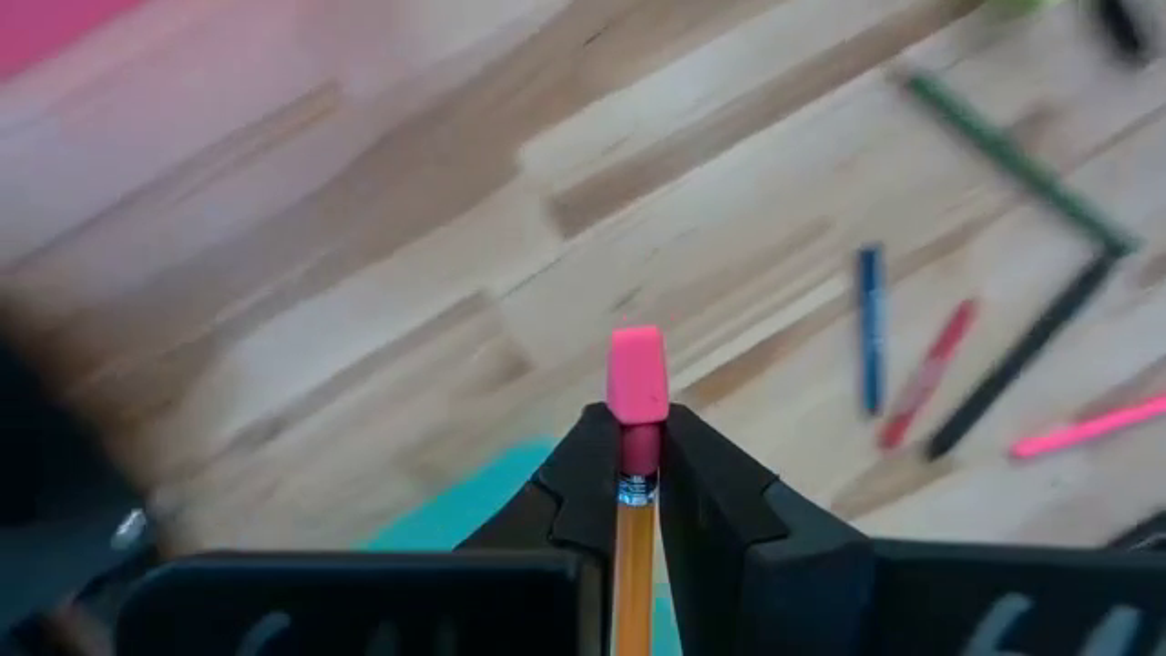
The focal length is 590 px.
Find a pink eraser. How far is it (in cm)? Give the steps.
Location: (638, 370)
Edge pixels: (607, 376), (665, 376)
Size in the image = 665 - 607 = 58 px
True size ≈ 1.0 cm
Distance from the camera = focal length * true size / size in the image = 590 * 1.0 / 58 = 10.2 cm
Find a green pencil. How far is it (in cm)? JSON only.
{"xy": [930, 90], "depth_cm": 27.6}
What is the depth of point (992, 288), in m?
0.304
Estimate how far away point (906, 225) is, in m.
0.288
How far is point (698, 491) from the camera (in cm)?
7.4
